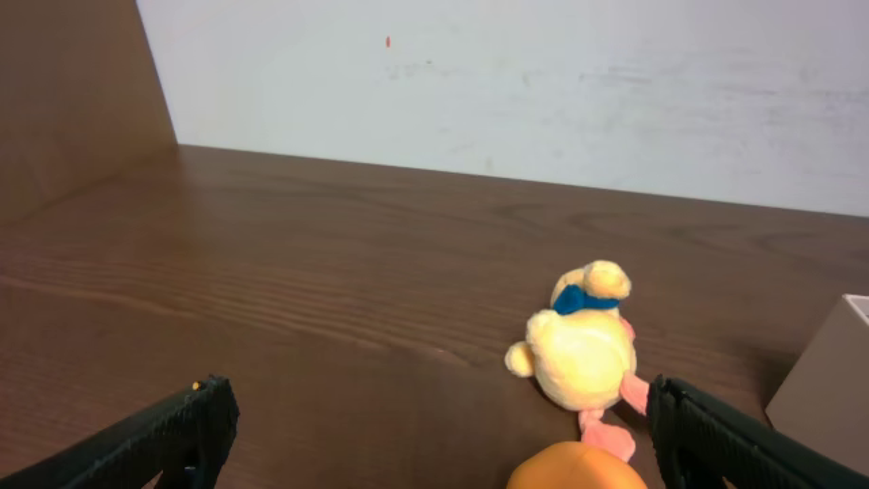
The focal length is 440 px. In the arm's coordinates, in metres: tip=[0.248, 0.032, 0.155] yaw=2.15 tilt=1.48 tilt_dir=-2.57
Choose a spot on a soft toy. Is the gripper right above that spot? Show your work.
Soft toy: pixel (575, 352)
Where the gripper would land: below the picture
Error right in the picture ≈ 0.087 m
Error up in the picture ≈ 0.128 m
Picture right, in the arm's axes = (cos(yaw), sin(yaw)) = (cos(2.15), sin(2.15)) = (-0.547, 0.837)
Picture up, in the arm's axes = (-sin(yaw), cos(yaw)) = (-0.837, -0.547)
Move = error right × picture right + error up × picture up = 0.087 × (-0.547, 0.837) + 0.128 × (-0.837, -0.547) = (-0.155, 0.003) m
New position = tip + move = (0.248, 0.032) + (-0.155, 0.003) = (0.093, 0.035) m
Distance to move = √((-0.155)² + 0.003²) = 0.155 m
Lined up (within 0.02 m)? 0.155 ≥ 0.02, so no
